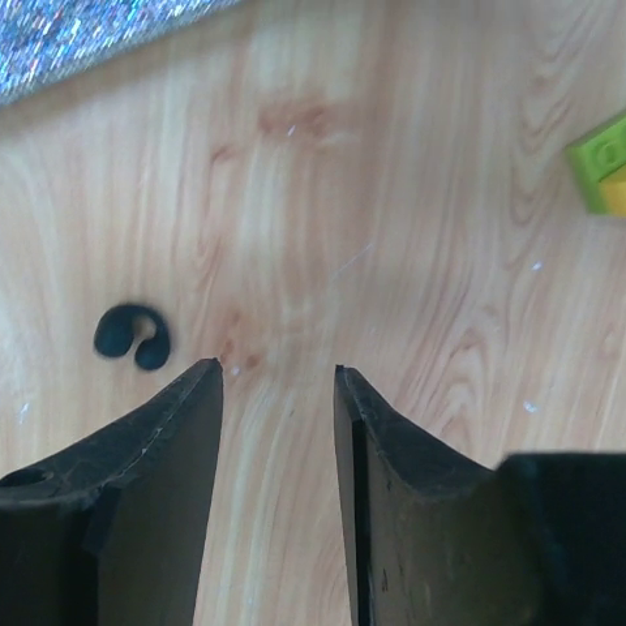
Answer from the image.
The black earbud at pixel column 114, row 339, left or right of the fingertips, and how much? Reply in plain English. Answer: The lateral offset of the black earbud at pixel column 114, row 339 from the gripper fingertips is 0.060 meters to the left.
